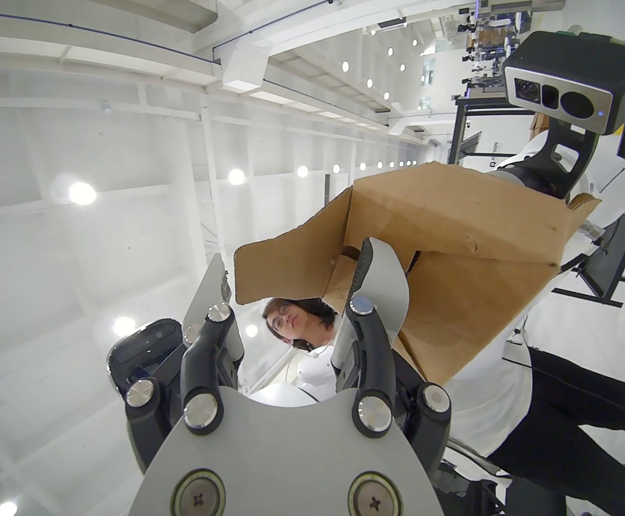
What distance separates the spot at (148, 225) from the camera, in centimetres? Estimated at 432.8 centimetres.
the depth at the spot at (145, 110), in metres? I'd estimate 3.737 metres.
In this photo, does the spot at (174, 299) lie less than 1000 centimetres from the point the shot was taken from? Yes
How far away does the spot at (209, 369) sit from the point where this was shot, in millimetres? Around 73 millimetres.
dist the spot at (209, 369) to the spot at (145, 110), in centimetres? Best guess: 499.8 centimetres.
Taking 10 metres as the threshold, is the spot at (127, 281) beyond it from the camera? No
